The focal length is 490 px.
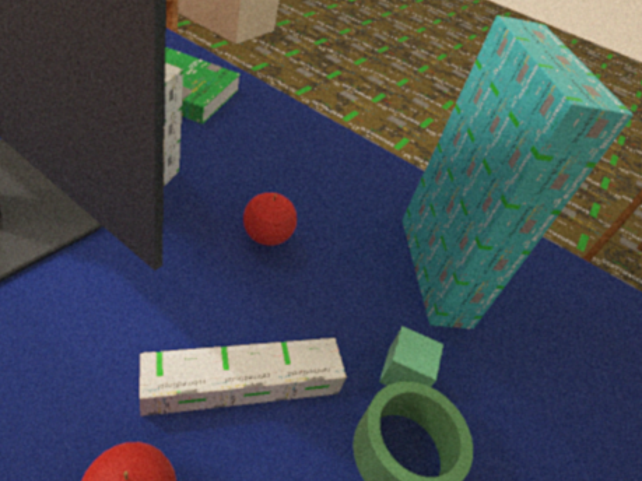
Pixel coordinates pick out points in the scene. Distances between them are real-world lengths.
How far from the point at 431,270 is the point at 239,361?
0.27m

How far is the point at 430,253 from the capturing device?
62.9 centimetres

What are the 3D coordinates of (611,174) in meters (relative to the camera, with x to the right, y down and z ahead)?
(1.463, -0.339, 2.526)

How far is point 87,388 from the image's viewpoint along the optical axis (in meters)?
0.46

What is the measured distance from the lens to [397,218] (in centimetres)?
73.7

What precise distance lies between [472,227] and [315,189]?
0.28 meters

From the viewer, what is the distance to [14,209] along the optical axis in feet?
1.88

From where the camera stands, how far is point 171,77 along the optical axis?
57.0cm

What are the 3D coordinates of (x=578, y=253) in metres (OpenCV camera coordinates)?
(1.019, 0.049, 2.003)

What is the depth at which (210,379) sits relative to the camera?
460mm

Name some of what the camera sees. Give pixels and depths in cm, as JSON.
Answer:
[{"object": "box", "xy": [238, 375], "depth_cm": 46.9}, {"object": "cube", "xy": [411, 360], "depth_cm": 51.3}]

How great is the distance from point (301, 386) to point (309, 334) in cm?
8.2

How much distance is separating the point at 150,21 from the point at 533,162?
0.34m

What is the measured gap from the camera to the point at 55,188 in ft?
2.01

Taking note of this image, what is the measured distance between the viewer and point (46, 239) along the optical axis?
55.4 centimetres
